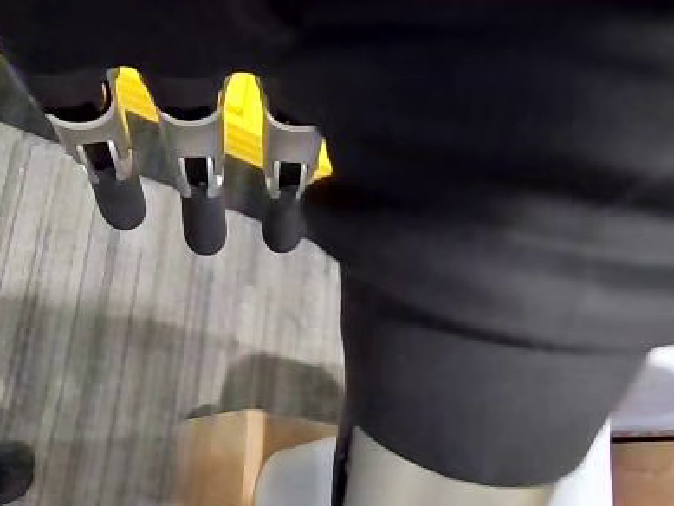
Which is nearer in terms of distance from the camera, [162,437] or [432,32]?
[432,32]

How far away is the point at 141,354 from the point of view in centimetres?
57.8

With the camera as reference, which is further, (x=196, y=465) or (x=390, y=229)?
(x=196, y=465)

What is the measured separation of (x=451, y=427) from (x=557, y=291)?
25 mm

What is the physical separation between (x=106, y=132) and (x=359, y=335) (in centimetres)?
10.2

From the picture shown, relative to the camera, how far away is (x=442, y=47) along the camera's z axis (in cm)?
6.2

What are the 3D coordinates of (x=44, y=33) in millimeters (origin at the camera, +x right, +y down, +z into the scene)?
(-47, -35, 86)

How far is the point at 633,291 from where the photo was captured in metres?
0.063

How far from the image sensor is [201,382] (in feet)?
1.982

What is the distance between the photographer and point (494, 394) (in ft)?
0.229

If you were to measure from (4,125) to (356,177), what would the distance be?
0.643m

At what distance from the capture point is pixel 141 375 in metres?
0.570

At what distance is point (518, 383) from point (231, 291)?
0.618m

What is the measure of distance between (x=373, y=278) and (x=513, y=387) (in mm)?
24

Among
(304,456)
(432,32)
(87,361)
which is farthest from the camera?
(87,361)

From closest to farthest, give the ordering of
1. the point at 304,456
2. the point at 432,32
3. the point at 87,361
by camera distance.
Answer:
the point at 432,32
the point at 304,456
the point at 87,361

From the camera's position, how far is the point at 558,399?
0.232ft

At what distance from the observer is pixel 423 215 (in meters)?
0.065

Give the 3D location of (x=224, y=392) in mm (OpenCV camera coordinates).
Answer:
(-138, 171, 615)

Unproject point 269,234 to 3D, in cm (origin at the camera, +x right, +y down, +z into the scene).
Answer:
(-2.5, -0.6, 19.0)

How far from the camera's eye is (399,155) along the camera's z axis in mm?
65

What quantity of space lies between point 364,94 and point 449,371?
3.7cm

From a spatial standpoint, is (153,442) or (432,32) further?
(153,442)
